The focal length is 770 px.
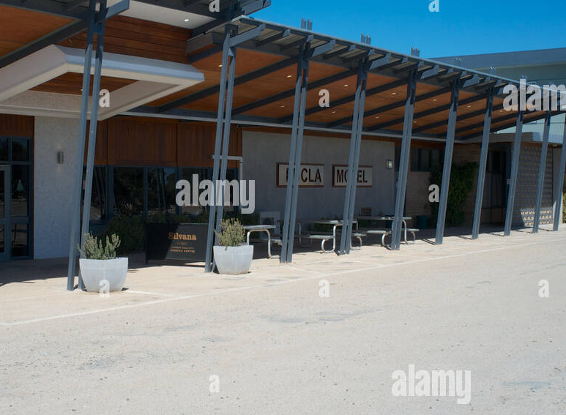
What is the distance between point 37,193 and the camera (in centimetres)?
1694

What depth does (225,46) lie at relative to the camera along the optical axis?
14.4 m

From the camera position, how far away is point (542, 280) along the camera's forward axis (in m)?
13.7

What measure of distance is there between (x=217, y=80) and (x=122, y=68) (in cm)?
443

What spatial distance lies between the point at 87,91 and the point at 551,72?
31682mm

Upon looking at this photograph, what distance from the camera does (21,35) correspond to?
40.9 ft

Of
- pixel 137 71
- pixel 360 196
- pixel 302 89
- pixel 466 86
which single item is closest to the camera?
pixel 137 71

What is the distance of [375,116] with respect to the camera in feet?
84.6

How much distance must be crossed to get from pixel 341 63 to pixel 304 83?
2.06 m

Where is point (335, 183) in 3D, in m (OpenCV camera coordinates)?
(1.83, -0.84, 27.24)

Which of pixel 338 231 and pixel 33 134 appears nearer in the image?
pixel 33 134

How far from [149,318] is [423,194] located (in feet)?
81.5

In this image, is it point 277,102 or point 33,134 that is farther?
point 277,102

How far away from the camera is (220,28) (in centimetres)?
1452

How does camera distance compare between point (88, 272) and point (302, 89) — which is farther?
point (302, 89)

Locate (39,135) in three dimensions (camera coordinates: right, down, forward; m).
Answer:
(-5.47, -1.64, 16.93)

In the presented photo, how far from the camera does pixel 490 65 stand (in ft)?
136

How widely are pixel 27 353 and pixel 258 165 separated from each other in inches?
654

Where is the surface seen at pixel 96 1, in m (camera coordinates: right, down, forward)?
(-2.92, -3.22, 11.88)

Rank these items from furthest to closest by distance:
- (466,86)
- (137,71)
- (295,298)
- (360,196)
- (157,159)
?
(360,196) → (466,86) → (157,159) → (137,71) → (295,298)

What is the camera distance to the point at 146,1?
13.2 m

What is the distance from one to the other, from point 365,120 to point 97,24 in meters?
15.4

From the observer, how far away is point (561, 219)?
121 ft
